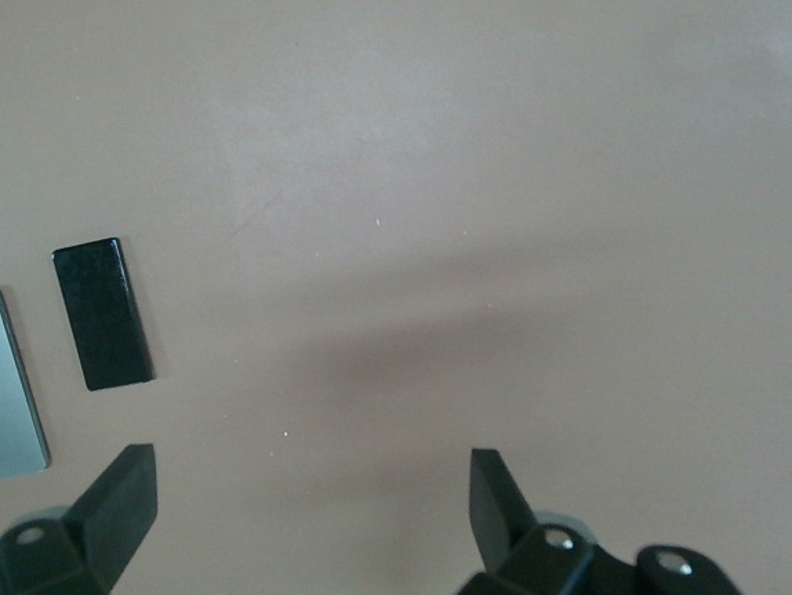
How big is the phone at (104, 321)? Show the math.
True span ≈ 15.5 cm
Opposite edges: (84, 244), (121, 384)
Apparent span = √((121 − 84)² + (384 − 244)²) = 145 px
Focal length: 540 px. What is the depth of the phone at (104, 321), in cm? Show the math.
Distance = focal length × true span / apparent span = 540 × 15.5 / 145 = 57.7 cm
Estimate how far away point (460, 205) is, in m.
0.541
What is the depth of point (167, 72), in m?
0.534
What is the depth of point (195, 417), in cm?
58.2
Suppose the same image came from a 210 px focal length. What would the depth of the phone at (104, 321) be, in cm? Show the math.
Distance = focal length × true span / apparent span = 210 × 15.5 / 145 = 22.4 cm
